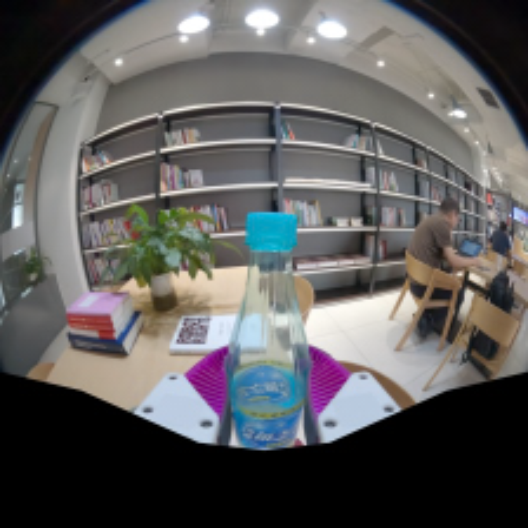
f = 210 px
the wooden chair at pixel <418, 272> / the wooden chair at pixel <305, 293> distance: 903 mm
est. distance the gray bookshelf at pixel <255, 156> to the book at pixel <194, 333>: 1861 mm
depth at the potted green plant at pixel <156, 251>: 497 mm
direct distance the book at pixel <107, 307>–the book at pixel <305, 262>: 1799 mm
